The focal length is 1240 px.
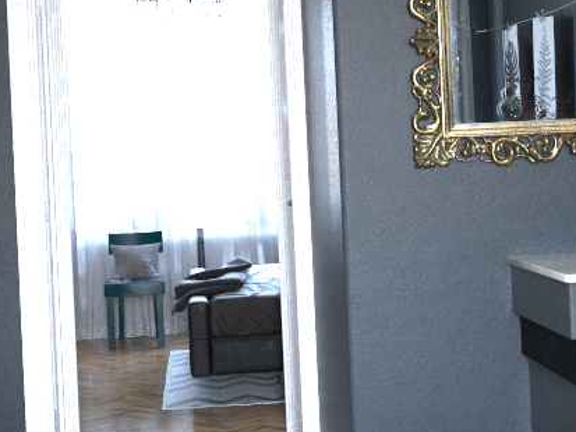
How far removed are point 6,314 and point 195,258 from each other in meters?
4.63

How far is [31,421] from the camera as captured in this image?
4832 mm

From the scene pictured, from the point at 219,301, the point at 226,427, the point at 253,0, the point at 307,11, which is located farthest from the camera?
the point at 253,0

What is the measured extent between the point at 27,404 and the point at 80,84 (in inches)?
189

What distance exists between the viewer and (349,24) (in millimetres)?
3753

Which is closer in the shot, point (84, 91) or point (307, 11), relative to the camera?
point (307, 11)

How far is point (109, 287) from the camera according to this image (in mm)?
8771

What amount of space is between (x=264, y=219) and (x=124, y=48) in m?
1.67

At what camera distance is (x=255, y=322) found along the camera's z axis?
6.76 meters

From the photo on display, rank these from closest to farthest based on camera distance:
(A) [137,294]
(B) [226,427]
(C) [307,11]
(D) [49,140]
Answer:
(C) [307,11], (D) [49,140], (B) [226,427], (A) [137,294]

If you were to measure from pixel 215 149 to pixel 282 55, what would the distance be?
364 centimetres

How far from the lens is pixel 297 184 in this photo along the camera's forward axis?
488 cm

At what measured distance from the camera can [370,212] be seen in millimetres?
3783

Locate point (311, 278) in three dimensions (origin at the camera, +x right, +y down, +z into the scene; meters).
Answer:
(0.09, 0.24, 4.89)

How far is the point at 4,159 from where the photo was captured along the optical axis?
15.8 ft

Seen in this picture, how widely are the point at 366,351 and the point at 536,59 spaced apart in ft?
3.41

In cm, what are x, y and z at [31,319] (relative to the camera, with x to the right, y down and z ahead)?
(-99, 40, 481)

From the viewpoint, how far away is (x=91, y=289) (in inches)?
368

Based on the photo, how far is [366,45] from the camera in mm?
3759

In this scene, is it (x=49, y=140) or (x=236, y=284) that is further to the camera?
(x=236, y=284)

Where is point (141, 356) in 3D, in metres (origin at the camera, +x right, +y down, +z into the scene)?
(-1.00, 0.95, 8.48)

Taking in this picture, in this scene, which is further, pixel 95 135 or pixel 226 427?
pixel 95 135

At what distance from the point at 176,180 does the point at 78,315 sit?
1.25m
